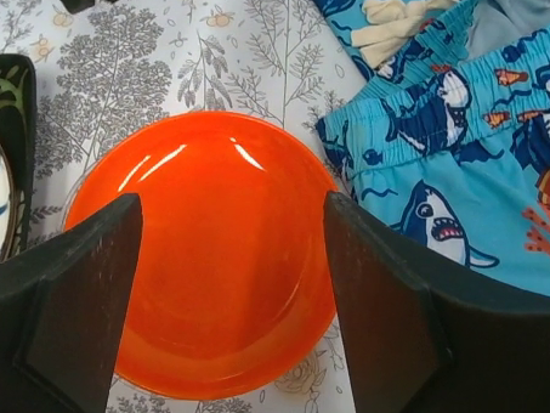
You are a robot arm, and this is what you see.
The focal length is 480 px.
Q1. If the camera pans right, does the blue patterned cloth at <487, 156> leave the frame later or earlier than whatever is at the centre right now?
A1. later

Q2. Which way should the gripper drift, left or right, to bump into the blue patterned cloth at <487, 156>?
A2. right

